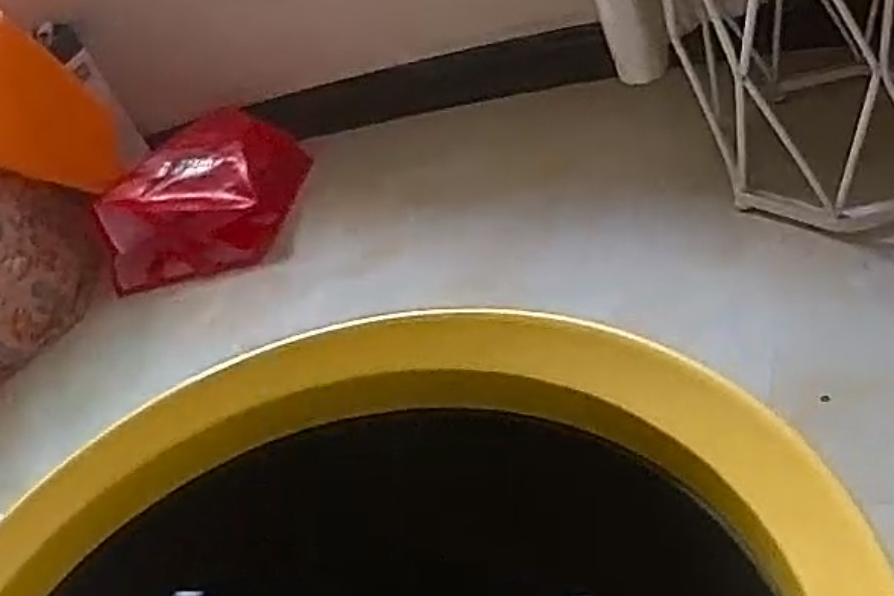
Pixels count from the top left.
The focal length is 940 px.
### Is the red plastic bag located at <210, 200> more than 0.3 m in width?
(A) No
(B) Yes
B

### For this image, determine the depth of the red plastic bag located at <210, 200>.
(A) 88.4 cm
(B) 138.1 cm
B

